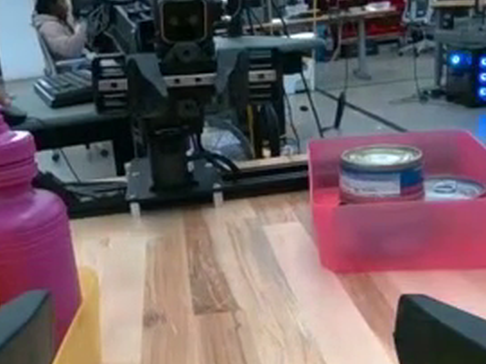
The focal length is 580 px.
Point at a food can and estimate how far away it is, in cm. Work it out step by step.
Position in the image: (379, 178)
Endpoints: (341, 173), (422, 173)
Size in pixels = 422 - 341 = 81 px
True size ≈ 7.5 cm
Distance from the camera = focal length * true size / size in pixels = 580 * 7.5 / 81 = 53.7 cm
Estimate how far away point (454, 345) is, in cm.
8.7
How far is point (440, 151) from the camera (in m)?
0.700
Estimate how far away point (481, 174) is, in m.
0.600
